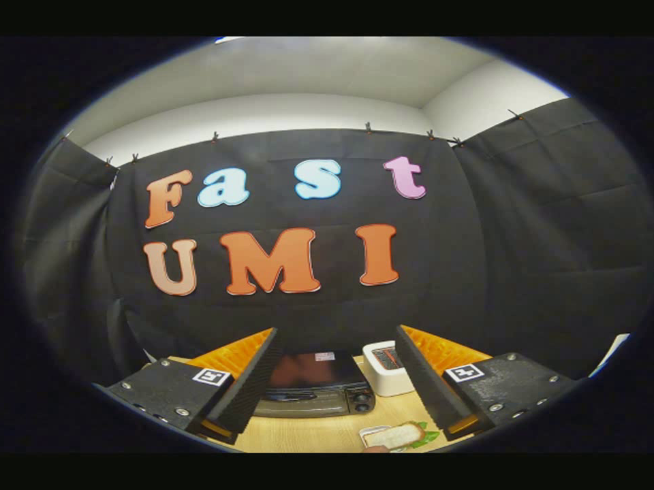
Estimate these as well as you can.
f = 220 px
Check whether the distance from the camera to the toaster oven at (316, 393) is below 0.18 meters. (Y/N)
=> N.
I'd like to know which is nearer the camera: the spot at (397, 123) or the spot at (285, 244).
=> The spot at (285, 244).
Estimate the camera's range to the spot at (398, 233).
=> 0.90 meters.
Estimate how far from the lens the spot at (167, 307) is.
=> 0.79 meters.
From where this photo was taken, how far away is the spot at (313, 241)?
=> 0.86 meters.
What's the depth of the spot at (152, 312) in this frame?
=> 0.78 meters.
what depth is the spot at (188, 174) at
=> 0.84 meters.
